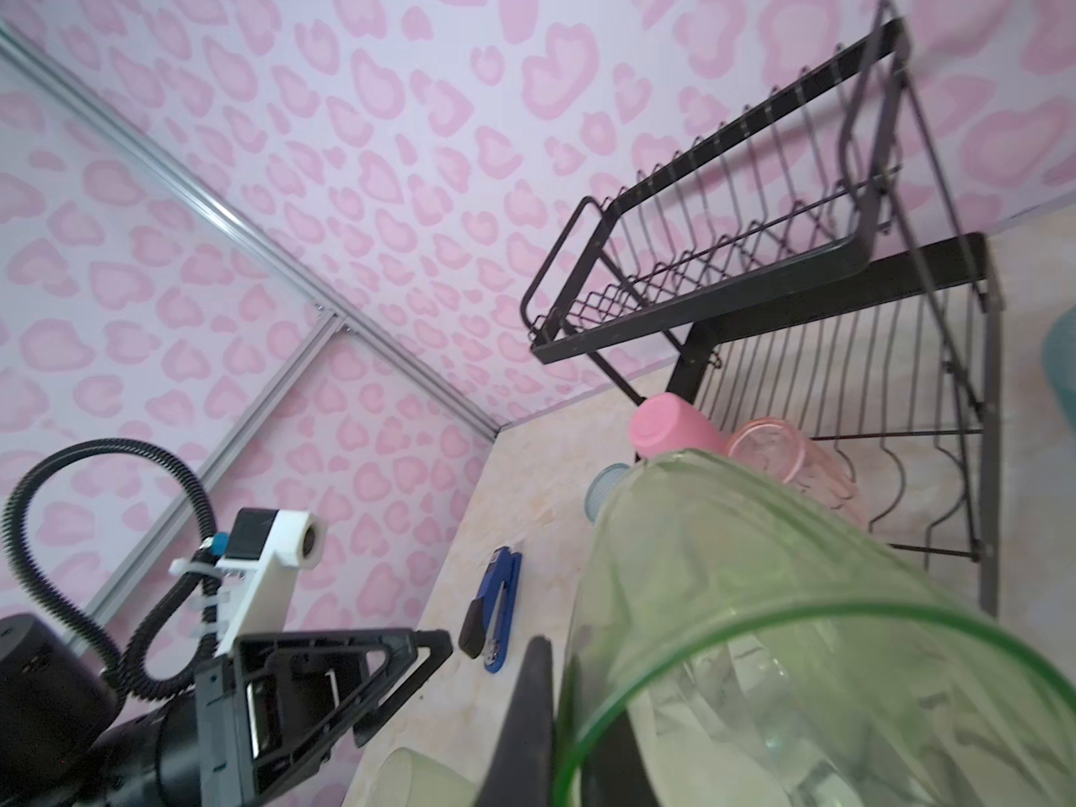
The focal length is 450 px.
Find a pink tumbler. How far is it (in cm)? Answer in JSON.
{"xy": [668, 424], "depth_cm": 40.6}
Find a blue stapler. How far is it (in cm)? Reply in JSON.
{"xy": [483, 634], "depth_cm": 57.0}
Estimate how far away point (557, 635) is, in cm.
53.4
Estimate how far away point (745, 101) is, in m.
0.450
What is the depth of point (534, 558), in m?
0.648
